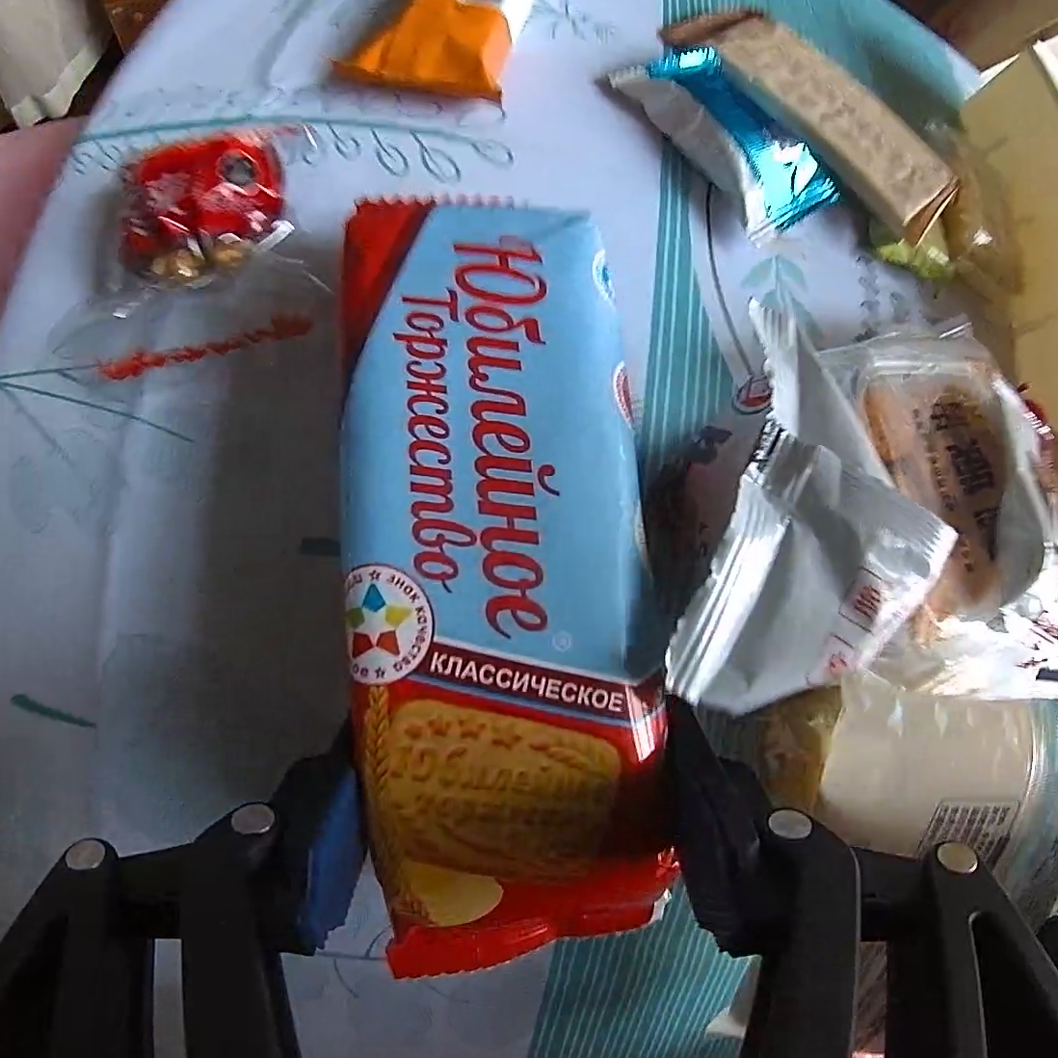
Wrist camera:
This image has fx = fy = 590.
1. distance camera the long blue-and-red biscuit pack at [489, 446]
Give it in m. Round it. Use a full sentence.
The depth of the long blue-and-red biscuit pack at [489, 446] is 0.10 meters.
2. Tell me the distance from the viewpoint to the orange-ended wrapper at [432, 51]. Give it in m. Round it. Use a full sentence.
From the viewpoint of this photo, the orange-ended wrapper at [432, 51] is 0.13 meters away.
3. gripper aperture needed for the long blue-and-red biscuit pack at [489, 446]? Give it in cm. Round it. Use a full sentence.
The real-world width of the long blue-and-red biscuit pack at [489, 446] is close to 5 centimeters.
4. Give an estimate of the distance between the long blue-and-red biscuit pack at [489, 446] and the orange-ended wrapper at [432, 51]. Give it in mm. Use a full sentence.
Taking depth into account, the long blue-and-red biscuit pack at [489, 446] and the orange-ended wrapper at [432, 51] are 141 millimeters apart.
